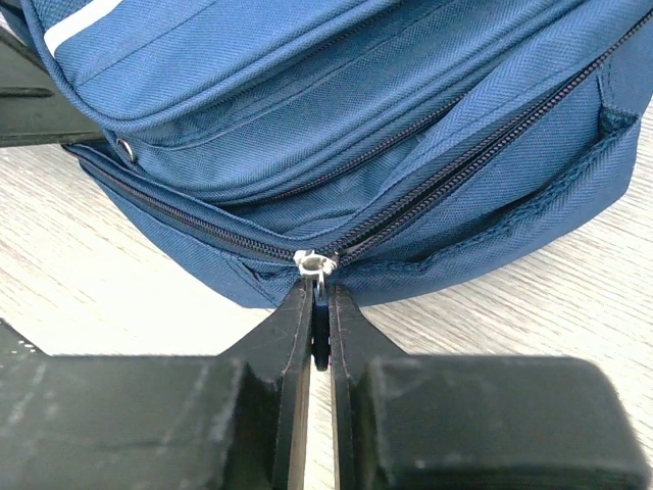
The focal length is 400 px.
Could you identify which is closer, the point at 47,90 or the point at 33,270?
the point at 47,90

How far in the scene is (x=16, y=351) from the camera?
23.3cm

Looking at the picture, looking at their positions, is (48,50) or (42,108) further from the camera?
(42,108)

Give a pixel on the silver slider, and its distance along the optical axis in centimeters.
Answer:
[311, 262], 12.7 centimeters

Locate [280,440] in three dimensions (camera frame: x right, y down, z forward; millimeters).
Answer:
(-8, 31, 63)

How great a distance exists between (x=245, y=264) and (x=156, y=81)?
0.233 ft

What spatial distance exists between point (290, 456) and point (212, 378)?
4.1 centimetres

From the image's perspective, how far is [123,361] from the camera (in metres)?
0.04

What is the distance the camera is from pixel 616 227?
0.18m

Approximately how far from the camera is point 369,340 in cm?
9.0

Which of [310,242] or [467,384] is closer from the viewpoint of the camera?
[467,384]

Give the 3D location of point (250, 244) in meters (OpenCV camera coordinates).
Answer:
(-0.027, 0.000, 0.139)

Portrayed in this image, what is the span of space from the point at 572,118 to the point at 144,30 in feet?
0.47

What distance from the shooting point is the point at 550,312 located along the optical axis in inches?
7.23

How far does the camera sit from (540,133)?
117 mm

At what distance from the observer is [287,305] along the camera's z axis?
0.12 metres

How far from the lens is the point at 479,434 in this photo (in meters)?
0.03

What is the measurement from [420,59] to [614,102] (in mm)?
58
